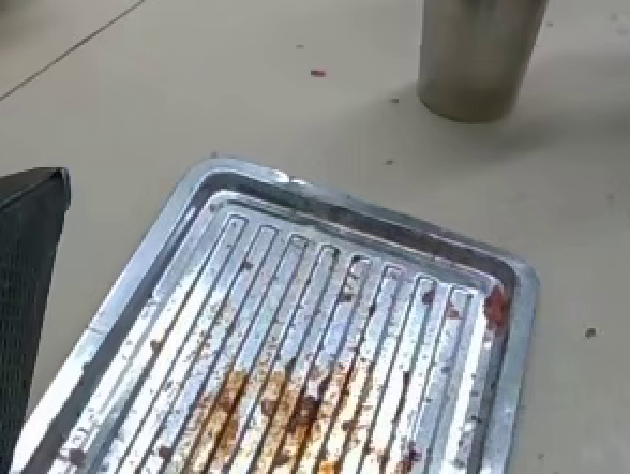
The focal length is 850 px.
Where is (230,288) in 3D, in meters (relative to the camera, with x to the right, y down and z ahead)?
(-0.030, 0.018, 0.298)

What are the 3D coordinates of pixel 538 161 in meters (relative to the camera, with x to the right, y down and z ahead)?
(0.094, -0.032, 0.356)

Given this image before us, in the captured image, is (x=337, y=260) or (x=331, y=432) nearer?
(x=331, y=432)

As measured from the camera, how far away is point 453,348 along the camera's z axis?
285 mm

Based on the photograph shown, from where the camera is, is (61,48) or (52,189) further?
(61,48)

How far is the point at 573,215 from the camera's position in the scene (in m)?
0.33

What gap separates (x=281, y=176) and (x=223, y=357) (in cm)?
8.5

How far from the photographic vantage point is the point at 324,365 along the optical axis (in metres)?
0.28

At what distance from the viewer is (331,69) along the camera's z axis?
403mm

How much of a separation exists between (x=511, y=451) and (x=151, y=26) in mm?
278

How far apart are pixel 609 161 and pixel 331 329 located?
0.15m

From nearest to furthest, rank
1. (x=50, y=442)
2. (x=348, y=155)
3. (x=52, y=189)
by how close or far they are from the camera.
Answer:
1. (x=52, y=189)
2. (x=50, y=442)
3. (x=348, y=155)

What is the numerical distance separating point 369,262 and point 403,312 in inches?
0.96

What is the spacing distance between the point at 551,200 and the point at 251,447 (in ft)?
0.53

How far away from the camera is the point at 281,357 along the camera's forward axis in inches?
11.03

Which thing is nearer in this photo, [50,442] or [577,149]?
[50,442]

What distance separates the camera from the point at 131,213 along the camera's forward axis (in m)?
0.33

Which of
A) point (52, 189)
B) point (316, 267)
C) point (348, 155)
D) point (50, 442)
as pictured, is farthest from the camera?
point (348, 155)

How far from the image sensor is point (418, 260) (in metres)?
0.31

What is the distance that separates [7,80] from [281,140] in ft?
0.45

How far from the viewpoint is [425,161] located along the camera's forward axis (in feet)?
1.16

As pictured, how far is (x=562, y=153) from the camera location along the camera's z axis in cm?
36.1

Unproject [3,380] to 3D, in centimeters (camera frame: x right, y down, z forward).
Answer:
(-3.0, 1.4, 8.1)
